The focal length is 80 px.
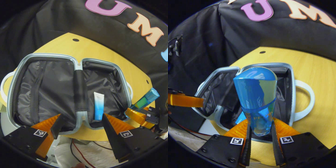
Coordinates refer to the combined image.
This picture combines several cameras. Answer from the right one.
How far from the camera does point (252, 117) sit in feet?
0.267

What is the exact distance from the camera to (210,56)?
2.377 feet

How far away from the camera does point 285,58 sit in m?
0.449

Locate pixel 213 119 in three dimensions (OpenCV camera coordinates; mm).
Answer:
(-125, 123, 189)

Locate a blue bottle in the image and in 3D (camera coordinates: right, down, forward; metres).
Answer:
(255, 98), at (0.004, 0.014, 0.066)

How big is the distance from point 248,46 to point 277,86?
0.751 m

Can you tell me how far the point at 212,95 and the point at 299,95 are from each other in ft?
1.185

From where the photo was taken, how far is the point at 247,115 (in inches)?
3.22

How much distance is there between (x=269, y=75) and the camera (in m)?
0.066

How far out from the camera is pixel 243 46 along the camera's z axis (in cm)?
82.4

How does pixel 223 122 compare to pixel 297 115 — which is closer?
pixel 297 115

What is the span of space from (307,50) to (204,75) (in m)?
1.060

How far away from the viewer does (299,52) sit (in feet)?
1.486

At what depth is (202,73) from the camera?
2.359ft

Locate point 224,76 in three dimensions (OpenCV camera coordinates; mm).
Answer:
(-153, -47, 399)

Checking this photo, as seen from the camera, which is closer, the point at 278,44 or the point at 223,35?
the point at 278,44

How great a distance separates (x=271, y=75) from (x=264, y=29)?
67.6 cm

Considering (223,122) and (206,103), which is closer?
(223,122)
